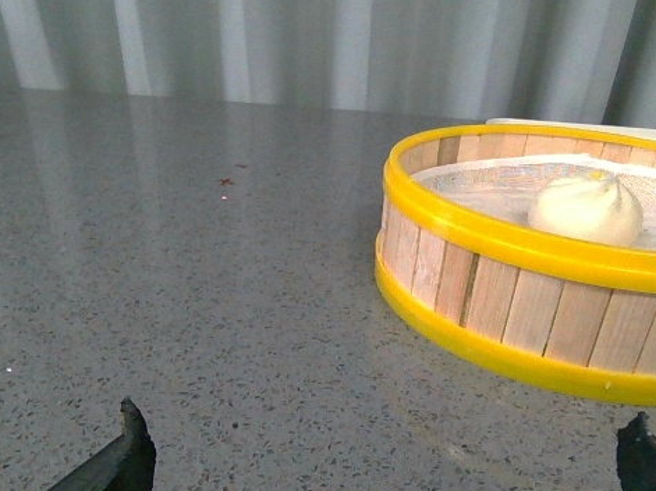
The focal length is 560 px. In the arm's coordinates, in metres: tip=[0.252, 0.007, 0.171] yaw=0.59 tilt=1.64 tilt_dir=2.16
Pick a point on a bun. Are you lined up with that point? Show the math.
Bun: pixel (585, 207)
Spot straight below the gripper: below the image
Gap right in the image ≈ 0.121 m
Gap up in the image ≈ 0.197 m
Image right, in the arm's axes = (cos(yaw), sin(yaw)) = (cos(0.59), sin(0.59)) = (0.831, 0.556)
Image up, in the arm's axes = (-sin(yaw), cos(yaw)) = (-0.556, 0.831)
Move = gap right * image right + gap up * image up = 0.121 * (0.831, 0.556) + 0.197 * (-0.556, 0.831) = (-0.009, 0.231) m
Goal = tip + move = (0.252, 0.007) + (-0.009, 0.231) = (0.243, 0.238) m
Distance to move = sqrt((-0.009)^2 + 0.231^2) = 0.231 m
Lined up (within 0.02 m)? 0.231 >= 0.02, so no
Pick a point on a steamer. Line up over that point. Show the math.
Steamer: pixel (582, 271)
Spot straight below the gripper: below the image
Gap right in the image ≈ 0.085 m
Gap up in the image ≈ 0.111 m
Image right, in the arm's axes = (cos(yaw), sin(yaw)) = (cos(0.59), sin(0.59)) = (0.831, 0.556)
Image up, in the arm's axes = (-sin(yaw), cos(yaw)) = (-0.556, 0.831)
Move = gap right * image right + gap up * image up = 0.085 * (0.831, 0.556) + 0.111 * (-0.556, 0.831) = (0.009, 0.140) m
Goal = tip + move = (0.252, 0.007) + (0.009, 0.140) = (0.261, 0.147) m
Distance to move = sqrt(0.009^2 + 0.140^2) = 0.140 m
Already lined up (within 0.02 m)? 0.140 >= 0.02, so no
